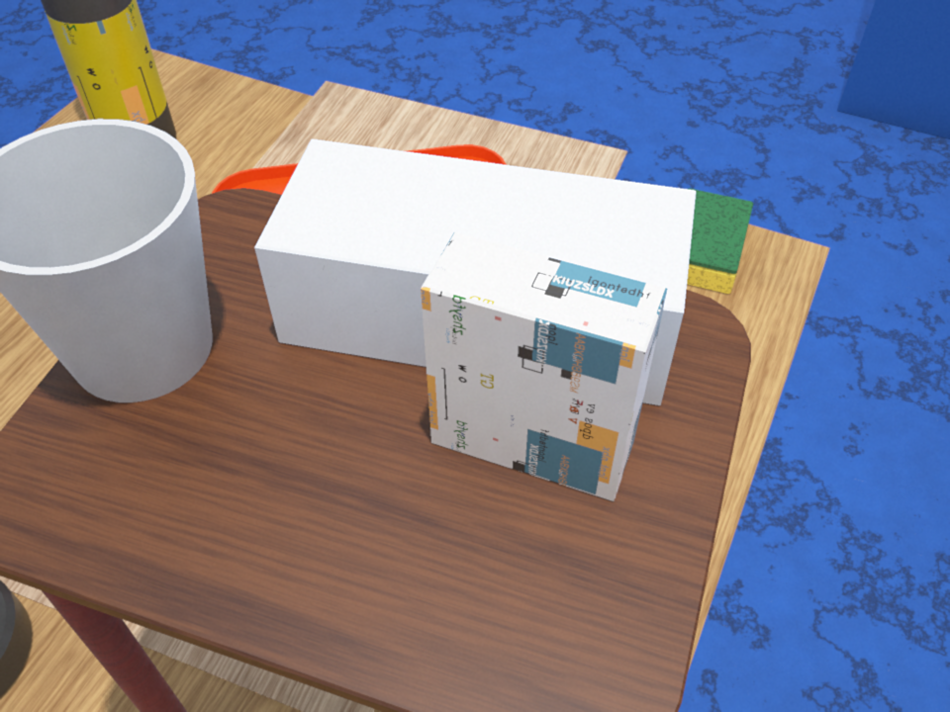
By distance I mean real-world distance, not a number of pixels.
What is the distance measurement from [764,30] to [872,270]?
2.975ft

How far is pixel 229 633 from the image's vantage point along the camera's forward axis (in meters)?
0.30

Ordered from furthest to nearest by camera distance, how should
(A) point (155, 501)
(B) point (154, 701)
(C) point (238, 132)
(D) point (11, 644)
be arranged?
(C) point (238, 132) > (D) point (11, 644) > (B) point (154, 701) > (A) point (155, 501)

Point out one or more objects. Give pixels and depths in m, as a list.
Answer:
- box (405,213): 0.346 m

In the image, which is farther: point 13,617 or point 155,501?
point 13,617

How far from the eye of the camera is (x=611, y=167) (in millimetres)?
897

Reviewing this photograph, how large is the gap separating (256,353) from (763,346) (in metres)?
0.50

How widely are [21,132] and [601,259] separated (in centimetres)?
228.0

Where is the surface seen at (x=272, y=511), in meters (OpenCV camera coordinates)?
(-0.071, 0.055, 0.328)

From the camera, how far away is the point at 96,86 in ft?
2.75

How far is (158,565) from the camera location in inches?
12.41

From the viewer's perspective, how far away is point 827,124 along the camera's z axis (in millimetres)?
2249

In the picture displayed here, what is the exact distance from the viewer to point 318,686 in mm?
293

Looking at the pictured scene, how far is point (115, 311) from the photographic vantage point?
1.019 feet

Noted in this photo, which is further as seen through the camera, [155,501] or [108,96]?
[108,96]

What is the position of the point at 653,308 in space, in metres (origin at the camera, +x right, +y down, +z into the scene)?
(0.053, -0.014, 0.275)

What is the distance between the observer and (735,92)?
2333mm

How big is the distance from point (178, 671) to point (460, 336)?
40.3cm
